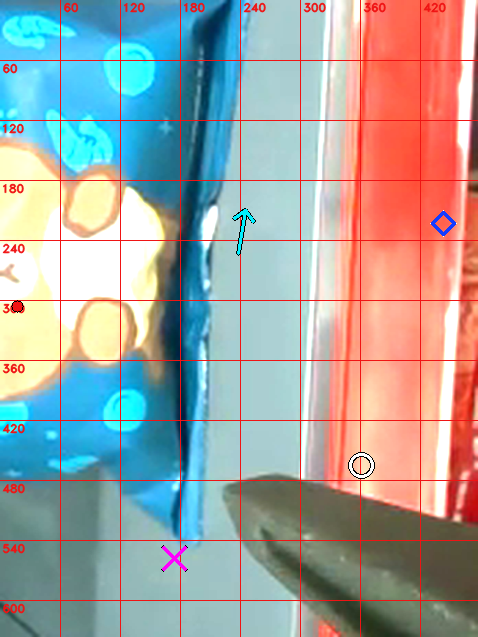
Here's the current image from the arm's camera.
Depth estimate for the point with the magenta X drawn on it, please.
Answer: About 336 mm.
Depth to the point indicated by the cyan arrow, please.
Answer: About 289 mm.
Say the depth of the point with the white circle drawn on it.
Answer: About 278 mm.
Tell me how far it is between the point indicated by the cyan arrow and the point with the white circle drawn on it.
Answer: About 87 mm.
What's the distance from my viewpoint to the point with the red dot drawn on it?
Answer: About 261 mm.
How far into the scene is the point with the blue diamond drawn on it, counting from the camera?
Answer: About 270 mm.
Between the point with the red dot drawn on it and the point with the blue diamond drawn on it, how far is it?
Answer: About 128 mm.
